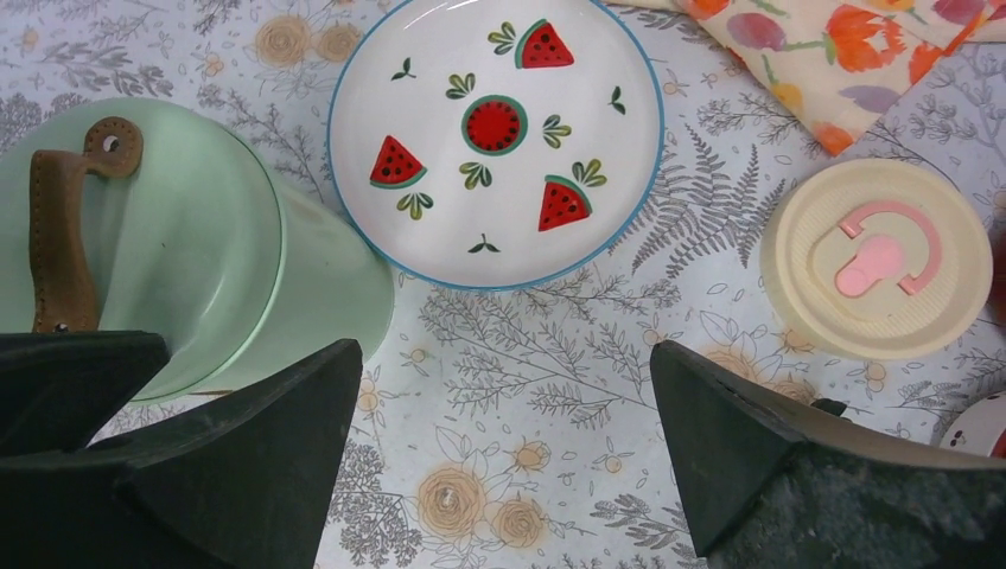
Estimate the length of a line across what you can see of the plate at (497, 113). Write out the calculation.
Actual span ≈ 20.4 cm
Edges: (328, 144), (661, 144)
Span in the image = 661 − 328 = 333 px
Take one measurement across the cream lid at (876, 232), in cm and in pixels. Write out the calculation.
Actual span ≈ 11.3 cm
Edges: (876, 159), (876, 358)
Span in the image = 358 − 159 = 199 px
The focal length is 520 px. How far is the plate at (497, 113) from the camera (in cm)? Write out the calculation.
Distance from the camera = focal length × actual span ÷ span in the image = 520 × 20.4 ÷ 333 = 31.9 cm
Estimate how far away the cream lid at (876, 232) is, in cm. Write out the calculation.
Distance from the camera = focal length × actual span ÷ span in the image = 520 × 11.3 ÷ 199 = 29.5 cm
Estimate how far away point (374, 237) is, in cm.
31.1
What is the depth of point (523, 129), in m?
0.322
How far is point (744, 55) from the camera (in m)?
0.304
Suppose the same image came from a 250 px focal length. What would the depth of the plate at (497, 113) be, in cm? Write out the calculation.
Distance from the camera = focal length × actual span ÷ span in the image = 250 × 20.4 ÷ 333 = 15.3 cm
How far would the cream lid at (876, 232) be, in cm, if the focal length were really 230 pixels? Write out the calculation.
Distance from the camera = focal length × actual span ÷ span in the image = 230 × 11.3 ÷ 199 = 13.1 cm
